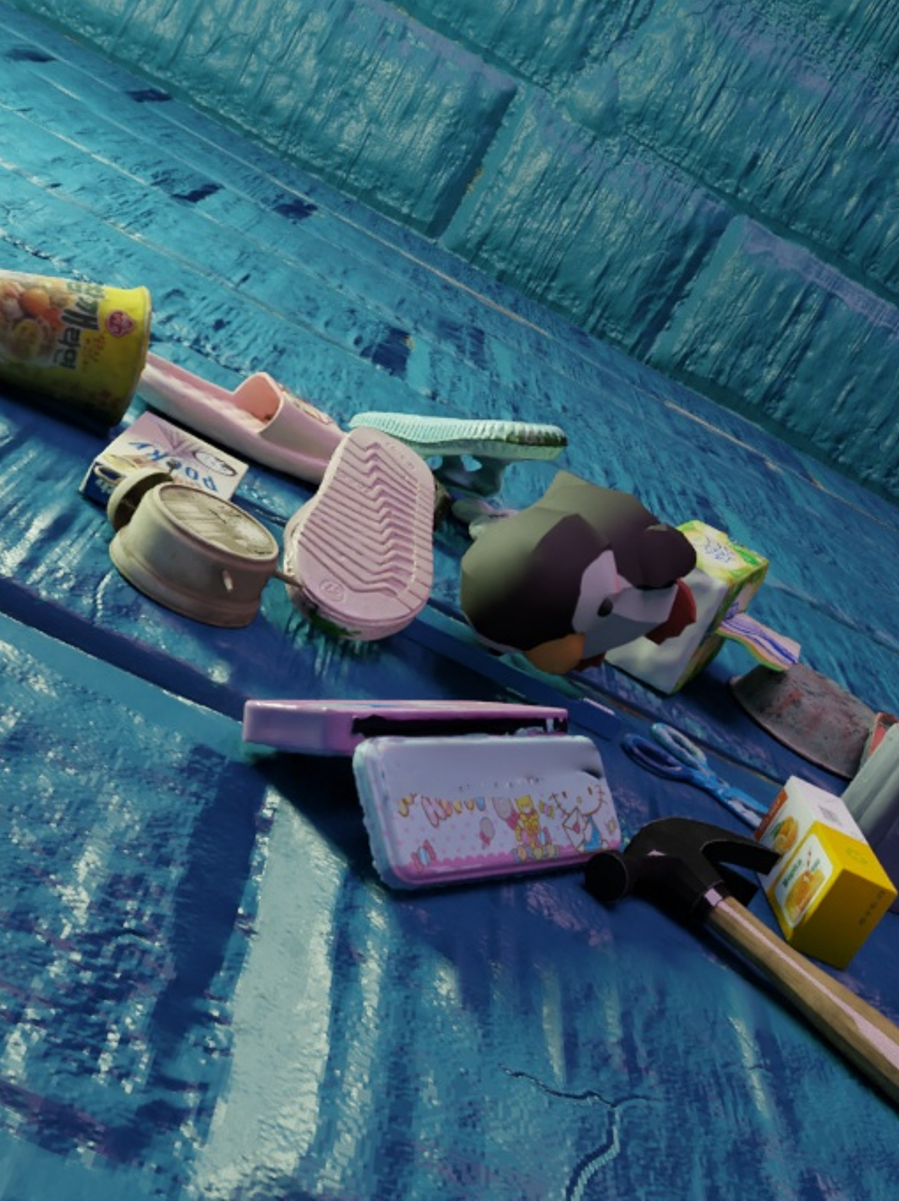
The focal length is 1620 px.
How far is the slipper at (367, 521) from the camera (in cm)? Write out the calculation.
Opposite edges: (358, 427), (358, 641)
Real size parallel to the image plane ~ 14.2 cm
Size in pixels = 641 - 427 = 214 px
Distance = focal length * real size / size in pixels = 1620 * 14.2 / 214 = 107.5 cm
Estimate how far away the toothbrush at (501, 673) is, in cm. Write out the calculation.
Opposite edges: (415, 621), (618, 736)
Real size parallel to the image plane ~ 15.7 cm
Size in pixels = sqrt((618 - 415)**2 + (736 - 621)**2) = 233 px
Distance = focal length * real size / size in pixels = 1620 * 15.7 / 233 = 109.2 cm
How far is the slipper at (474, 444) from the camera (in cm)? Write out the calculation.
Opposite edges: (349, 425), (567, 440)
Real size parallel to the image plane ~ 18.6 cm
Size in pixels = sqrt((567 - 349)**2 + (440 - 425)**2) = 219 px
Distance = focal length * real size / size in pixels = 1620 * 18.6 / 219 = 137.6 cm
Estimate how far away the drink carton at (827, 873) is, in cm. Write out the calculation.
Opposite edges: (774, 801), (861, 947)
Real size parallel to the image plane ~ 10.5 cm
Size in pixels = sqrt((861 - 774)**2 + (947 - 801)**2) = 170 px
Distance = focal length * real size / size in pixels = 1620 * 10.5 / 170 = 100.1 cm
